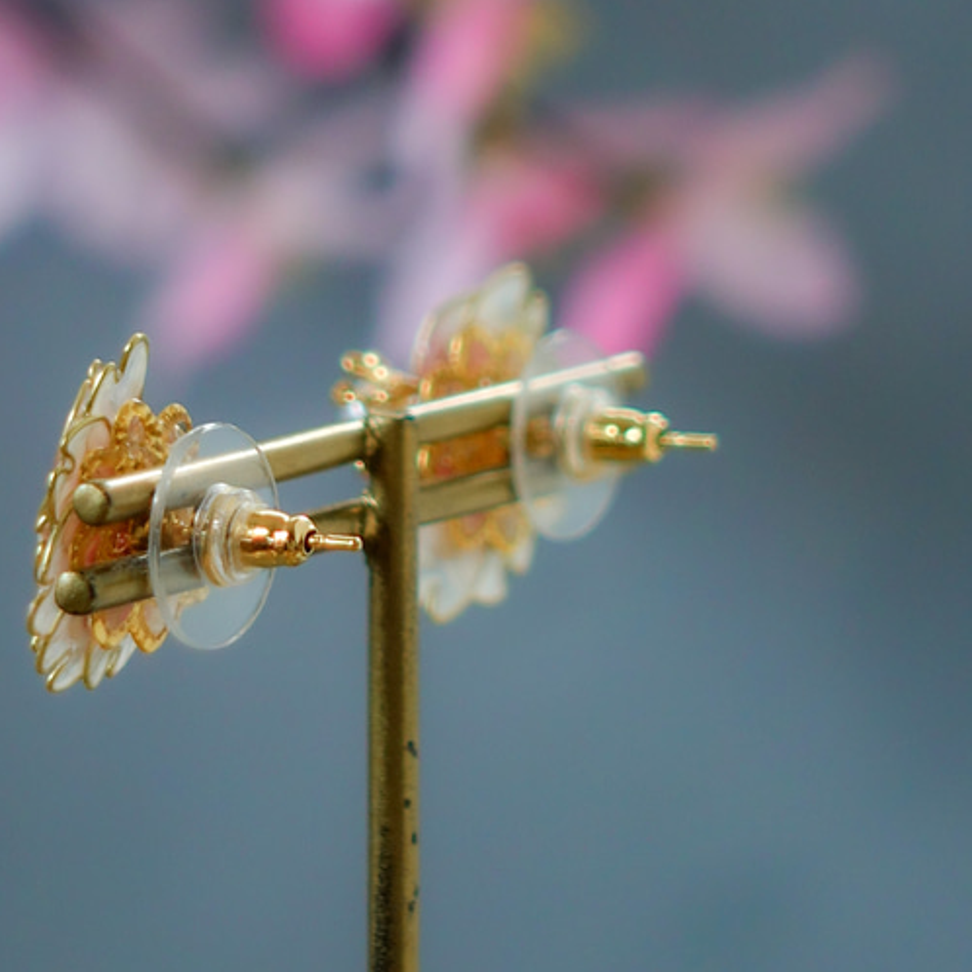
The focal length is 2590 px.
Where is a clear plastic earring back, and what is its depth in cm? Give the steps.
Position in the image: (209, 549)
Endpoints: (202, 648), (217, 424)
Size in pixels = sqrt((217 - 202)^2 + (648 - 424)^2) = 225 px
Real size ≈ 1.1 cm
Distance = focal length * real size / size in pixels = 2590 * 1.1 / 225 = 12.7 cm
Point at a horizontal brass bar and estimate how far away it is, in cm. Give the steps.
Position in the image: (340, 442)
Endpoints: (75, 508), (641, 364)
Size in pixels = sqrt((641 - 75)^2 + (508 - 364)^2) = 584 px
Real size ≈ 3.0 cm
Distance = focal length * real size / size in pixels = 2590 * 3.0 / 584 = 13.3 cm
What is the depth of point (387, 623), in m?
0.136
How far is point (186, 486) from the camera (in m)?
0.121
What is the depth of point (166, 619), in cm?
12.1
